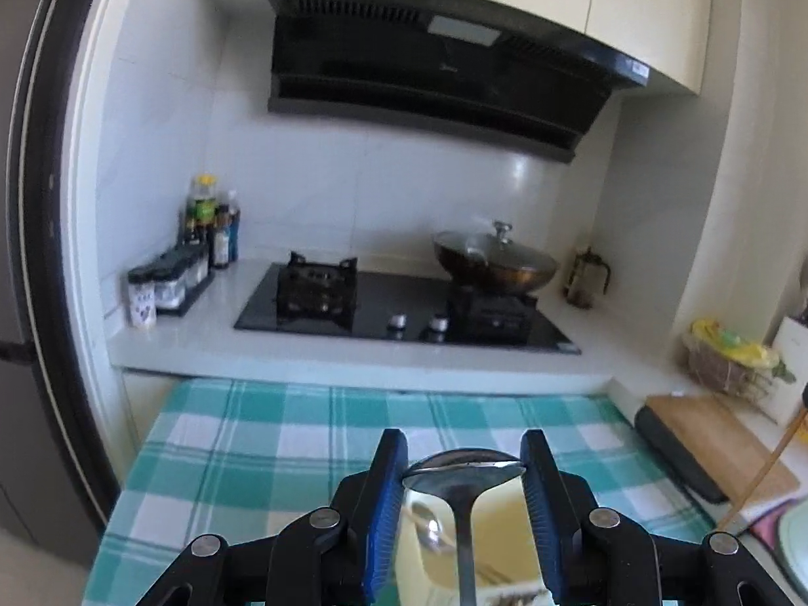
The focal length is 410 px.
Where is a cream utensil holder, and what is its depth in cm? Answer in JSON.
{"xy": [428, 599], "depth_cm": 27.8}
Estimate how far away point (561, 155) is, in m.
1.09
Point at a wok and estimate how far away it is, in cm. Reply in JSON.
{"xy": [498, 265], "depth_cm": 85.4}
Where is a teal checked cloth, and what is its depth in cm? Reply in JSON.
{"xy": [254, 441], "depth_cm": 52.3}
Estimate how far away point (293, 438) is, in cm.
55.2
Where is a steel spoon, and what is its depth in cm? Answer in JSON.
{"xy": [464, 494], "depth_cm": 11.1}
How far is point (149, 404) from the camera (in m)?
0.61
